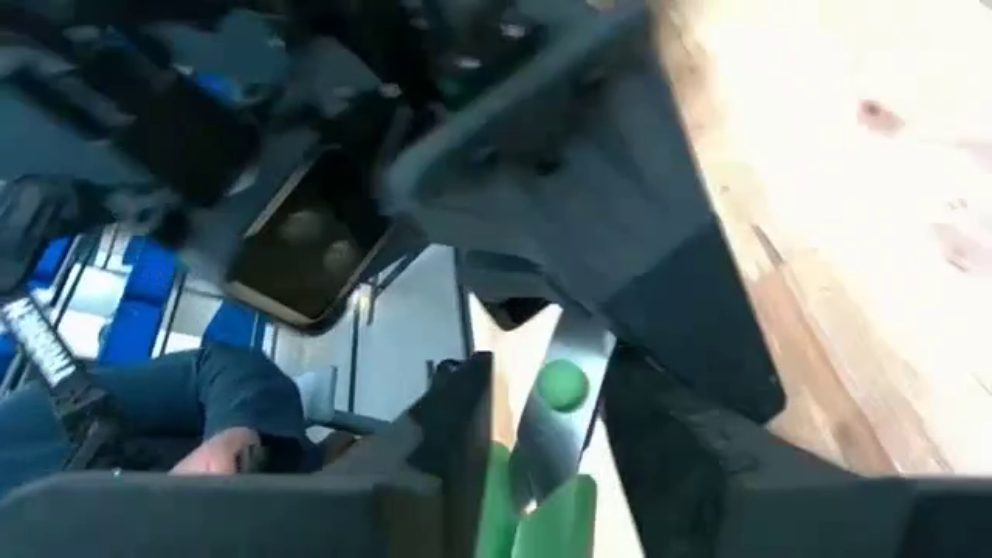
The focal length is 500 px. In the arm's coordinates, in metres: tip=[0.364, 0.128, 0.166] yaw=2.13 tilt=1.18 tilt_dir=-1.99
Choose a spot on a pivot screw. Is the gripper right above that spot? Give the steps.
Pivot screw: pixel (561, 385)
Going straight down, the gripper lands at: (549, 368)
Offset right in the image ≈ 0.003 m
Offset up in the image ≈ -0.004 m
Image right, in the arm's axes = (cos(yaw), sin(yaw)) = (cos(2.13), sin(2.13)) = (-0.531, 0.848)
Image up, in the arm's axes = (-sin(yaw), cos(yaw)) = (-0.848, -0.531)
Move = offset right × image right + offset up × image up = 0.003 × (-0.531, 0.848) + (-0.004) × (-0.848, -0.531) = (0.002, 0.005) m
New position = tip + move = (0.364, 0.128) + (0.002, 0.005) = (0.366, 0.133) m
Length of the move = √(0.002² + 0.005²) = 0.005 m
Lined up (within 0.02 m)? 0.005 < 0.02, so yes
